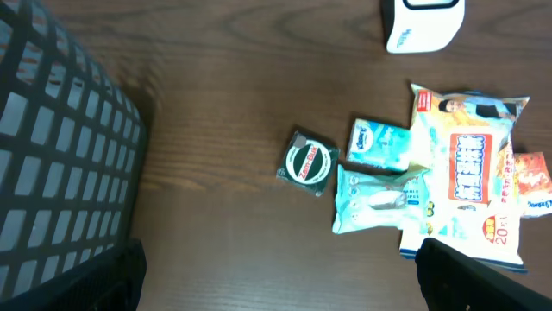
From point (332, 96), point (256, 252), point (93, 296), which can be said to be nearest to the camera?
point (93, 296)

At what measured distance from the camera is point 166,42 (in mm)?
423

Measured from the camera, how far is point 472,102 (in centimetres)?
33.1

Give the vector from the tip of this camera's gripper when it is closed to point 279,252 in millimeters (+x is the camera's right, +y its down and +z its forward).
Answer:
(2, 88, 256)

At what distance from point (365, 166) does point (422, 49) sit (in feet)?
0.630

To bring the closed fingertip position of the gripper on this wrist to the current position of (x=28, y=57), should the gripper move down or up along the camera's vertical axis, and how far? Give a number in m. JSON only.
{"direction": "up", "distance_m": 0.098}

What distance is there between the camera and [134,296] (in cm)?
9.2

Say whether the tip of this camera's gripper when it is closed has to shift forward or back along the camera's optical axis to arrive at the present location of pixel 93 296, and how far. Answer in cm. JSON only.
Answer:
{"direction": "back", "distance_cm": 2.1}

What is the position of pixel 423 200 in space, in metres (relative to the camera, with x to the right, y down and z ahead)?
(0.165, 0.051, 0.318)

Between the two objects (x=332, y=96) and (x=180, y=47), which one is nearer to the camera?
(x=332, y=96)

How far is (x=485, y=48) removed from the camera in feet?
1.325

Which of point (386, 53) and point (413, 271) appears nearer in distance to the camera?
point (413, 271)

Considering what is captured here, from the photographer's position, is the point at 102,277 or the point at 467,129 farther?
the point at 467,129

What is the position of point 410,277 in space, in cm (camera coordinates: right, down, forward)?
(16.2, 14.9, 33.9)

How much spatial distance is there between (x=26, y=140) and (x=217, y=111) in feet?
0.763

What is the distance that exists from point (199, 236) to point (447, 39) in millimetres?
423

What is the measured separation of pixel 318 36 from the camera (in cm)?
41.6

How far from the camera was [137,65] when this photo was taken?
16.38 inches

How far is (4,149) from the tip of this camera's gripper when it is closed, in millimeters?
186

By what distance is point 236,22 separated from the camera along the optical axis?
1.398ft

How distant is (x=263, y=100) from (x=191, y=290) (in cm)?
26.4

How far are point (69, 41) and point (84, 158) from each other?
0.312ft

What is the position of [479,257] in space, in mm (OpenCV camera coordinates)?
(232, 117, 320)

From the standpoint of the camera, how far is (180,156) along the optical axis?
15.06 inches

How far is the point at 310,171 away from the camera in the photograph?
348mm

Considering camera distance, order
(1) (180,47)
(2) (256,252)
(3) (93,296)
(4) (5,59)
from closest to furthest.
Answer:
1. (3) (93,296)
2. (4) (5,59)
3. (2) (256,252)
4. (1) (180,47)

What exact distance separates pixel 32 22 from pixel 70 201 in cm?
13.5
